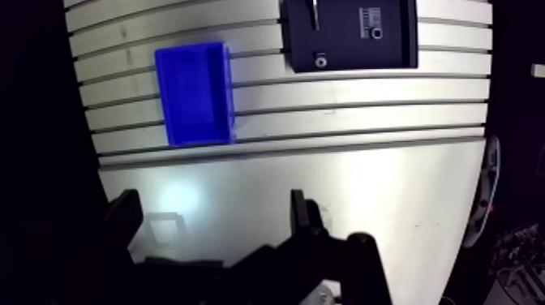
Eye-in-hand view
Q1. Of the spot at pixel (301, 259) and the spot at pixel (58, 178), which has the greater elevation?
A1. the spot at pixel (301, 259)

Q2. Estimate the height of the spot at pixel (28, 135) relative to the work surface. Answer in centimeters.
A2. around 8.4 centimetres

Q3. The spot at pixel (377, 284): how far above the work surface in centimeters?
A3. around 44.2 centimetres

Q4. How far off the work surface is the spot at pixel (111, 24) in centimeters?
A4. around 0.0 centimetres

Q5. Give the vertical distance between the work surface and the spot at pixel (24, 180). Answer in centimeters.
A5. around 13.0 centimetres

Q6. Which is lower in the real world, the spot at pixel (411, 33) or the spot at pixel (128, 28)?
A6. the spot at pixel (128, 28)

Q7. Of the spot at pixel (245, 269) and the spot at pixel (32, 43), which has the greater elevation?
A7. the spot at pixel (245, 269)

